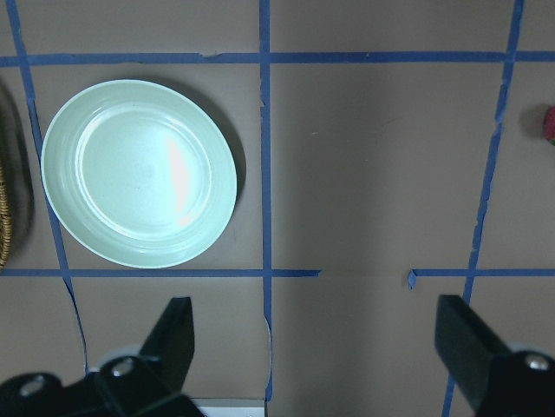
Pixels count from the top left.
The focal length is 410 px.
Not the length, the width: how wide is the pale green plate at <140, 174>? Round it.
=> 20 cm
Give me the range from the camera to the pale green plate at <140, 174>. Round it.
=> 43 cm
